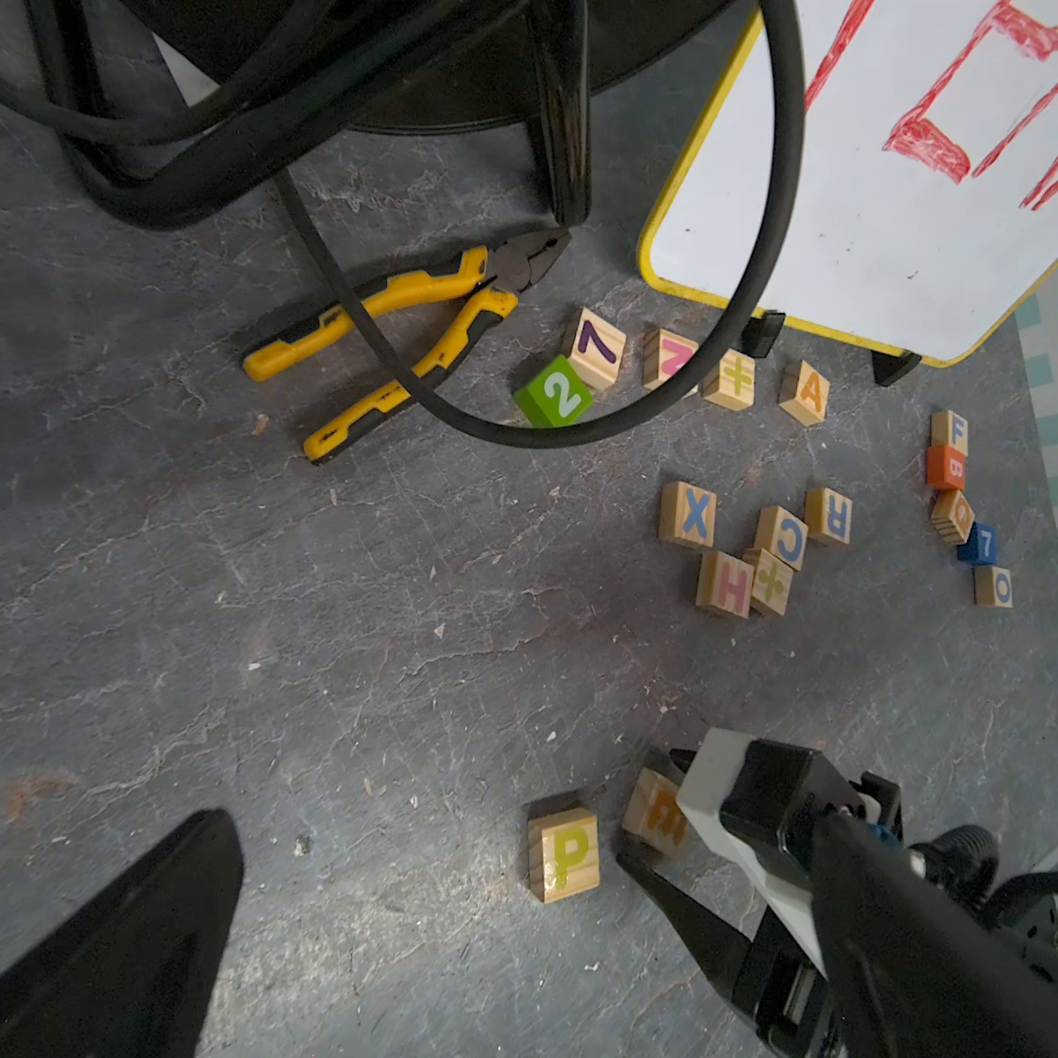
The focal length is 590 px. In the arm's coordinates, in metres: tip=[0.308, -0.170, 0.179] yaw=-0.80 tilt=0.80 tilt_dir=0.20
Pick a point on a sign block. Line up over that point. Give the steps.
Sign block: at (556, 398)
Where the gripper would land: (322, 716)
Error right in the image ≈ 0.101 m
Error up in the image ≈ 0.137 m
Image right, in the arm's axes = (cos(yaw), sin(yaw)) = (cos(-0.80), sin(-0.80)) = (0.697, -0.717)
Image up, in the arm's axes = (-sin(yaw), cos(yaw)) = (0.717, 0.697)
Move = error right · image right + error up · image up = 0.101 · (0.697, -0.717) + 0.137 · (0.717, 0.697) = (0.169, 0.023) m
Target = tip + move = (0.308, -0.170) + (0.169, 0.023) = (0.477, -0.147) m
Length of the move = √(0.169² + 0.023²) = 0.171 m
Already lined up (within 0.02 m)? 0.171 ≥ 0.02, so no
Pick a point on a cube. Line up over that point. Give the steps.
Cube: at (598, 339)
Where the gripper would land: (322, 716)
Error right in the image ≈ 0.128 m
Error up in the image ≈ 0.172 m
Image right, in the arm's axes = (cos(yaw), sin(yaw)) = (cos(-0.80), sin(-0.80)) = (0.697, -0.717)
Image up, in the arm's axes = (-sin(yaw), cos(yaw)) = (0.717, 0.697)
Move = error right · image right + error up · image up = 0.128 · (0.697, -0.717) + 0.172 · (0.717, 0.697) = (0.213, 0.028) m
Target = tip + move = (0.308, -0.170) + (0.213, 0.028) = (0.521, -0.142) m
Length of the move = √(0.213² + 0.028²) = 0.215 m
Already lined up (within 0.02 m)? 0.215 ≥ 0.02, so no
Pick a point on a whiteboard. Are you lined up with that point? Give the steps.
Whiteboard: at (992, 115)
Where the gripper would land: (322, 716)
Error right in the image ≈ 0.304 m
Error up in the image ≈ 0.283 m
Image right, in the arm's axes = (cos(yaw), sin(yaw)) = (cos(-0.80), sin(-0.80)) = (0.697, -0.717)
Image up, in the arm's axes = (-sin(yaw), cos(yaw)) = (0.717, 0.697)
Move = error right · image right + error up · image up = 0.304 · (0.697, -0.717) + 0.283 · (0.717, 0.697) = (0.415, -0.021) m
Target = tip + move = (0.308, -0.170) + (0.415, -0.021) = (0.723, -0.191) m
Length of the move = √(0.415² + (-0.021)²) = 0.416 m
Lined up (within 0.02 m)? 0.416 ≥ 0.02, so no
